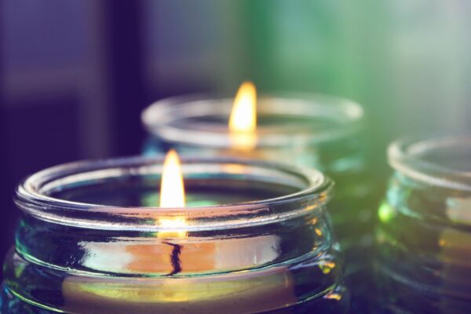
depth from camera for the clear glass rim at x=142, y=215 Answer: Its depth is about 0.239 metres.
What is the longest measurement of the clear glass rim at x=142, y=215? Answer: It's about 0.065 metres long.
